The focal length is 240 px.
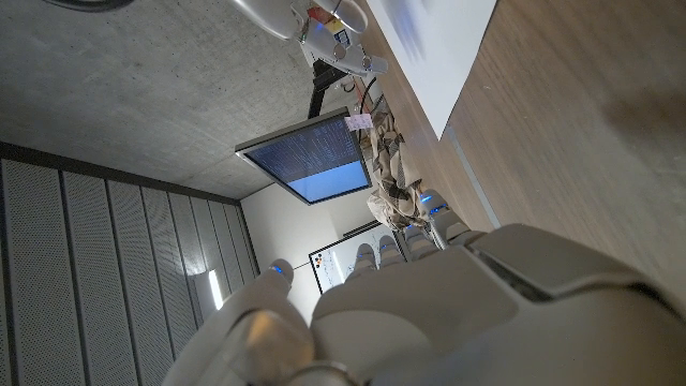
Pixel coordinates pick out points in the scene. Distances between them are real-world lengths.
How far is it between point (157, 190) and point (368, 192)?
1.742 m

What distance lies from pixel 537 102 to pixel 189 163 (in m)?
2.059

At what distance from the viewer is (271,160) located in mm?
835

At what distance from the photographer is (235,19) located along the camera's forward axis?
1044mm

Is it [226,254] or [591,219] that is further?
[226,254]

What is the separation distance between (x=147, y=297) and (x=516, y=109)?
185.0 centimetres

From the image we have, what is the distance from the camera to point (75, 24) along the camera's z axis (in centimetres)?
85.3

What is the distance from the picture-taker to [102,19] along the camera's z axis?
871 mm

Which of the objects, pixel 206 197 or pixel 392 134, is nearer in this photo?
pixel 392 134

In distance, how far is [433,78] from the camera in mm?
276

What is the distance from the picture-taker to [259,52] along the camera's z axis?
121.9 centimetres

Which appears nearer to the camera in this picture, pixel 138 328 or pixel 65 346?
pixel 65 346

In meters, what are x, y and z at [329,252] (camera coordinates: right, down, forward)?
(-0.128, 0.385, 2.092)

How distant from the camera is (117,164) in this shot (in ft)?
4.900

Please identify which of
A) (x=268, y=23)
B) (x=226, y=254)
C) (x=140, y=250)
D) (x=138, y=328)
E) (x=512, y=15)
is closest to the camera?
(x=512, y=15)

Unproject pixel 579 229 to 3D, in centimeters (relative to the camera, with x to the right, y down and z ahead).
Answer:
(15.2, 1.5, 15.4)

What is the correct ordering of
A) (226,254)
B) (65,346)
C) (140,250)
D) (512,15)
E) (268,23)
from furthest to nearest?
(226,254) → (140,250) → (65,346) → (268,23) → (512,15)

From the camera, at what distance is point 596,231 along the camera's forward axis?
0.142m

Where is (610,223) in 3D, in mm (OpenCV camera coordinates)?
(146, 9, 131)

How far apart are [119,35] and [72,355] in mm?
1241

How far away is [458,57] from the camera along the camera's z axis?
21.1 cm

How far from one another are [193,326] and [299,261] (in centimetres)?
103.9

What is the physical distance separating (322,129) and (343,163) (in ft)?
0.850
